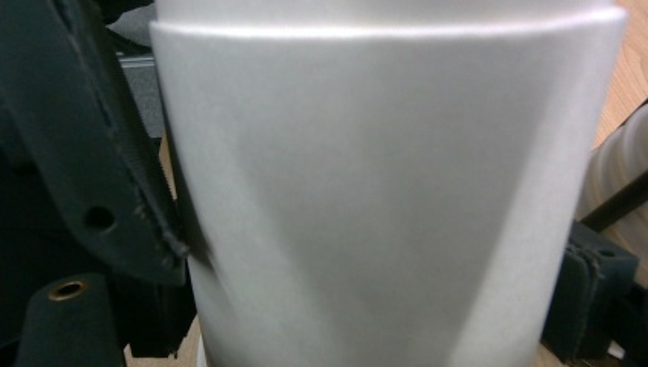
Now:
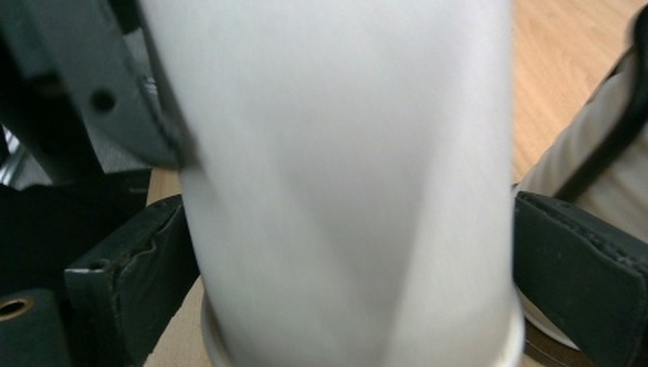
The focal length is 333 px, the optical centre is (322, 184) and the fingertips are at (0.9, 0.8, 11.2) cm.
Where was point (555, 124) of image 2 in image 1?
[610, 122]
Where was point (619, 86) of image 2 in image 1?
out of view
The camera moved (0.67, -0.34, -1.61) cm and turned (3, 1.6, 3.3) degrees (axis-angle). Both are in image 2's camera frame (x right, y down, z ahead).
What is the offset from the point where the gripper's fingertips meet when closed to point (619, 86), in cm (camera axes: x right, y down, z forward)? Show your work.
In image 1: out of view, so can't triangulate
Depth ≈ 10.4 cm
Right of the camera = (x - centre x) · depth / focal length = (619 - 322) · 10.4 / 333 = 9.3 cm
Down from the camera = (y - centre y) · depth / focal length = (86 - 184) · 10.4 / 333 = -3.1 cm
Offset = (right, down, depth) - fingertips = (9.3, -3.1, 10.4) - (0.9, 0.8, 11.2) = (8.4, -3.9, -0.8) cm
Is that point where the fingertips would close? no
